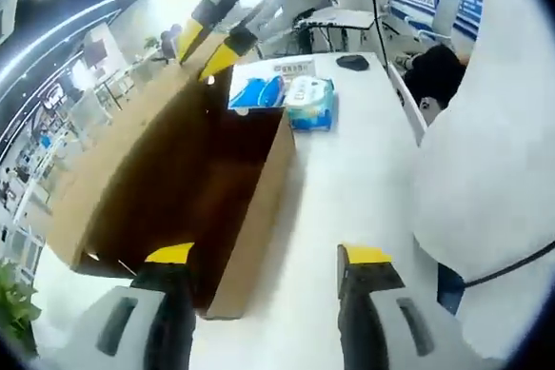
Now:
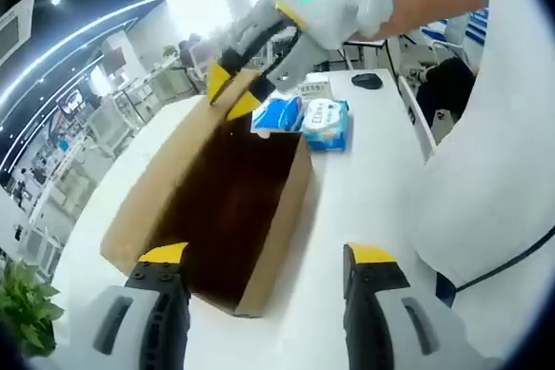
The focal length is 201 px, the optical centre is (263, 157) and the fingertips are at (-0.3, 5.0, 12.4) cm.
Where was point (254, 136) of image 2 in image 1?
[231, 113]
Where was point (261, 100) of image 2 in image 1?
[238, 53]
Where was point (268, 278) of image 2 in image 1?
[248, 269]
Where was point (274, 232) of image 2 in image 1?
[252, 218]
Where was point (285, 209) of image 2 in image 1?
[264, 192]
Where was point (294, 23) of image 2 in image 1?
out of view
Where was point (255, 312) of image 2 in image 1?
[233, 312]
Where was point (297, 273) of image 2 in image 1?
[280, 263]
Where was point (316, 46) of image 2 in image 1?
out of view
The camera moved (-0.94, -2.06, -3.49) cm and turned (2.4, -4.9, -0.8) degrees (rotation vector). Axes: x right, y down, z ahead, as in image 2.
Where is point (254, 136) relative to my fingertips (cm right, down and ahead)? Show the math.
In image 1: (231, 113)
Lens distortion: too large to triangulate
Estimated depth ≈ 37.1 cm
Right of the camera = (x - centre x) · depth / focal length = (254 - 263) · 37.1 / 201 = -1.7 cm
Down from the camera = (y - centre y) · depth / focal length = (136 - 157) · 37.1 / 201 = -3.9 cm
Offset = (right, down, depth) - fingertips = (-1.7, -3.9, 37.1) - (-0.3, 5.0, 12.4) = (-1.4, -8.9, 24.7) cm
Would the fingertips close on that exact spot? no
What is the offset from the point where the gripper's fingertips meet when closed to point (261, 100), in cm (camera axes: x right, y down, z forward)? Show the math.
In image 1: (238, 53)
Lens distortion: too large to triangulate
Estimated depth ≈ 20.0 cm
Right of the camera ≈ -0.2 cm
Down from the camera ≈ -5.9 cm
Offset = (right, down, depth) - fingertips = (-0.2, -5.9, 20.0) - (-0.3, 5.0, 12.4) = (0.1, -10.9, 7.6) cm
Would the fingertips close on that exact spot? no
